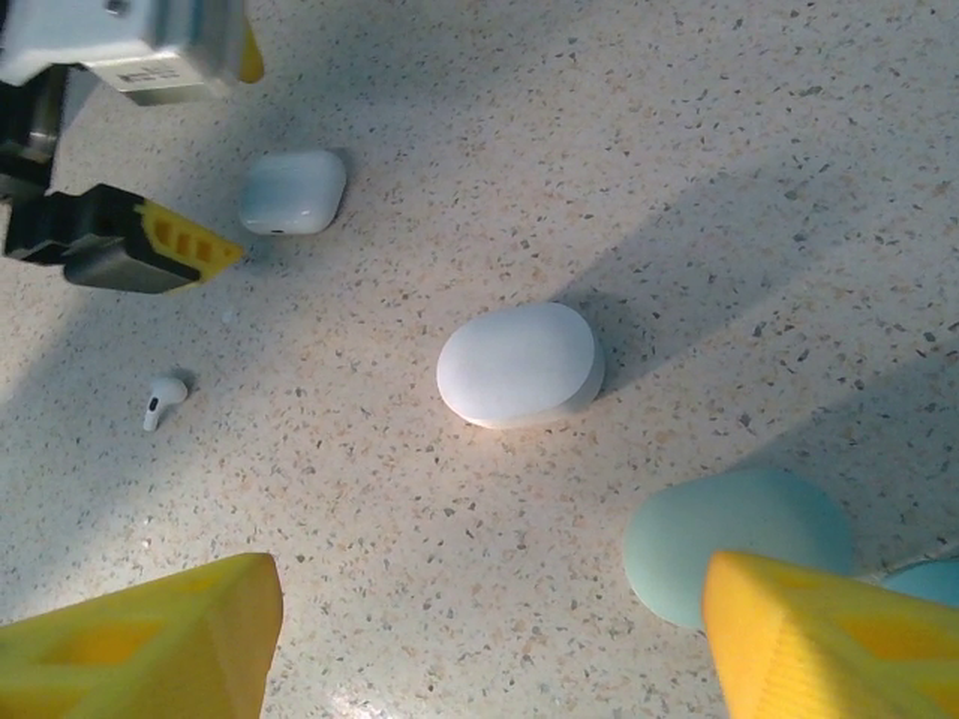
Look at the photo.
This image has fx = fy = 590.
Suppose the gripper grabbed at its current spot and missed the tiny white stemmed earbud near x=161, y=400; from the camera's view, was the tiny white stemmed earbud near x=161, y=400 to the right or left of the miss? left
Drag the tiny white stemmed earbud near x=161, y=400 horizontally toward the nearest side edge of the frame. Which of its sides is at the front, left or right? left
